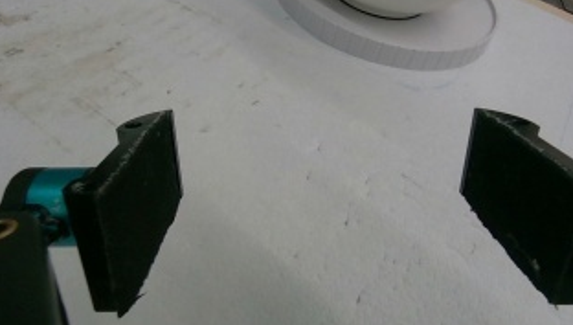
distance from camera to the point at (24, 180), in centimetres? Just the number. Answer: 8.3
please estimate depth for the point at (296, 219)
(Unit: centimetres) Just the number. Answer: 16.9
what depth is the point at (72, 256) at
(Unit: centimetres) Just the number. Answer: 13.7
